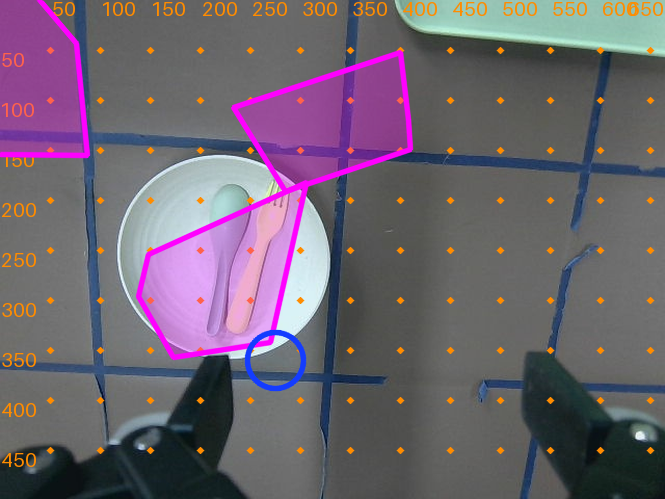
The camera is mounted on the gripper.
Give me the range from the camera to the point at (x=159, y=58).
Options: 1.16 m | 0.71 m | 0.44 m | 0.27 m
0.44 m
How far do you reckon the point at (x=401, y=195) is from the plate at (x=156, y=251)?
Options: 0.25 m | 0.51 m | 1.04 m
0.25 m
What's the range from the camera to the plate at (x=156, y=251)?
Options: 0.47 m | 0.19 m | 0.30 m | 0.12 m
0.47 m
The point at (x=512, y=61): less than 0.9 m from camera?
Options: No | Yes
Yes
